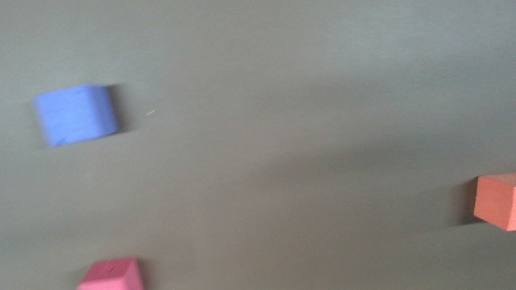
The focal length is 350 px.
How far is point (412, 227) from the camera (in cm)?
49.7
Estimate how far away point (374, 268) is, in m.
0.51
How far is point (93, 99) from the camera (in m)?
0.39
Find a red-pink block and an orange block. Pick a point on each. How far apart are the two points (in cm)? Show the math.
Red-pink block: at (112, 286), depth ≈ 44.2 cm
Orange block: at (495, 201), depth ≈ 45.4 cm
Gap across the image ≈ 51.5 cm
Depth gap = 45.4 − 44.2 = 1.2 cm
Straight-line distance = √(gap across the image² + depth gap²) = √(51.5² + 1.2²) = 51.5 cm
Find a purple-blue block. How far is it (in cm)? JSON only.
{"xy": [76, 114], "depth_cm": 38.2}
